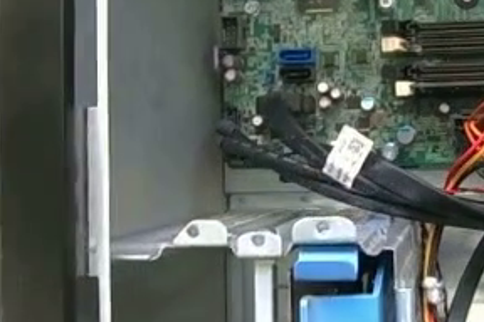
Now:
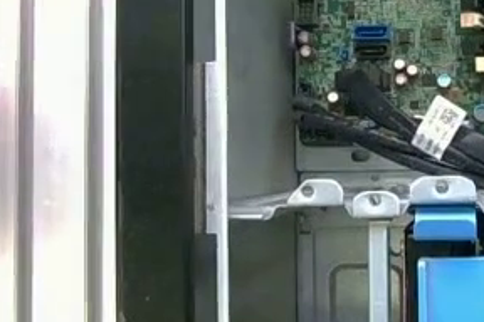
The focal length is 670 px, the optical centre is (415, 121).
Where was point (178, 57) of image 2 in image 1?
[57, 102]
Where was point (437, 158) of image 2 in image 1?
[348, 186]
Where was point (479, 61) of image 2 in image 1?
[399, 85]
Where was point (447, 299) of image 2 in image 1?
out of view
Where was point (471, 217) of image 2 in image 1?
[352, 257]
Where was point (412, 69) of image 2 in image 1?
[336, 92]
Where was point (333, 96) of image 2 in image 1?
[258, 120]
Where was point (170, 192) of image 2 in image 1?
[49, 236]
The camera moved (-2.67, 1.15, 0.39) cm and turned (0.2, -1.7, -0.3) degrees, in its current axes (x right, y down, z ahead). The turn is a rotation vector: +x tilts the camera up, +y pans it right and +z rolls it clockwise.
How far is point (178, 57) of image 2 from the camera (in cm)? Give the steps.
Same point in image 1: (57, 102)
Lens distortion: small
Without the rotation = (57, 102) rotated by (-0.2, 1.7, 0.3) degrees = (82, 103)
Parallax in x = 82 - 178 = -96 px
Pixels from centre = 82 - 415 = -333 px
Depth = (focal length * move right - pixels from centre * move ahead) / parallax = (670 * (-2.67) - (-333) * 0.39) / (-96) = (-1788.9 - (-129.87)) / (-96) = -1659.03 / (-96) = 17.3 cm
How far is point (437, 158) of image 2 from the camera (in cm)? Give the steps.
Same point in image 1: (348, 186)
Lens distortion: small
Without the rotation = (348, 186) rotated by (-0.2, 1.7, 0.3) degrees = (368, 188)
Parallax in x = 368 - 437 = -69 px
Pixels from centre = 368 - 415 = -47 px
Depth = (focal length * move right - pixels from centre * move ahead) / parallax = (670 * (-2.67) - (-47) * 0.39) / (-69) = (-1788.9 - (-18.33)) / (-69) = -1770.57 / (-69) = 25.7 cm
